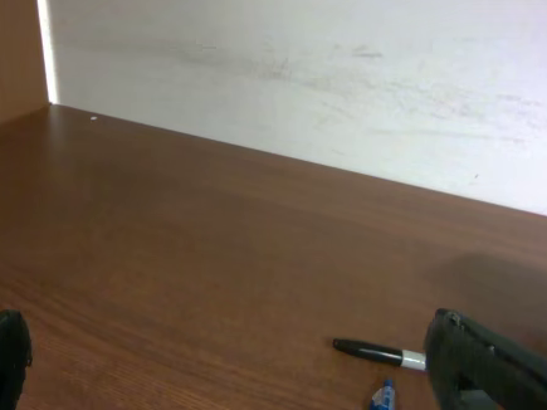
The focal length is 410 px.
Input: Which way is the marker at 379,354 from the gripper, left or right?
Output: For the marker at 379,354, it's right.
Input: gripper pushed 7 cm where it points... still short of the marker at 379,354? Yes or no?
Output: yes
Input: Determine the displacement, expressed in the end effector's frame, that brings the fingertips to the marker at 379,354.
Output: It's 11.2 cm to the right, 18.0 cm down and 15.1 cm forward in the gripper's frame.
